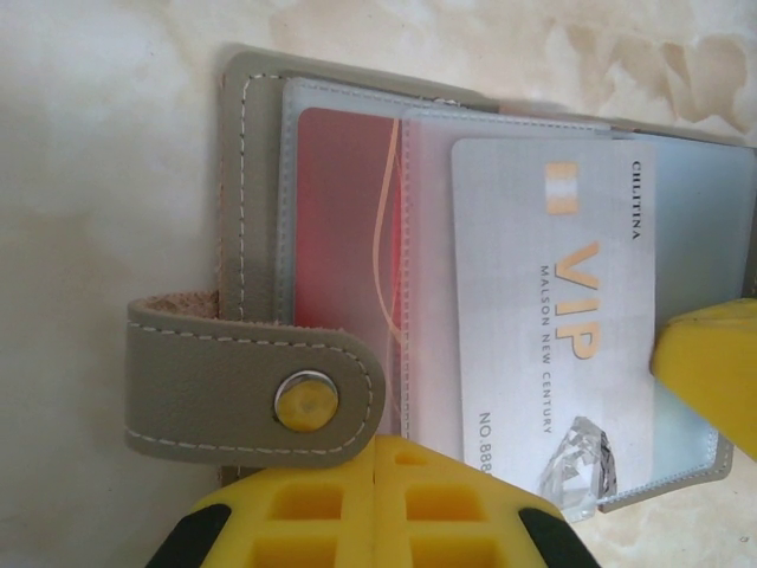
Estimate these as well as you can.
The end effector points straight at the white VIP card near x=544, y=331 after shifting 38 mm to the right and 17 mm up.
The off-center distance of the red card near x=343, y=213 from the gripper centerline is 6 mm to the left.
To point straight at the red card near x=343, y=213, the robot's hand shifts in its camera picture up.
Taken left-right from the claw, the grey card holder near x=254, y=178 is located 22 mm to the left.
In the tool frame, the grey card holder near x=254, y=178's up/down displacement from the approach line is 53 mm up.
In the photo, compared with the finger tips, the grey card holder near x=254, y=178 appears higher.
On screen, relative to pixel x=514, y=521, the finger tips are higher.
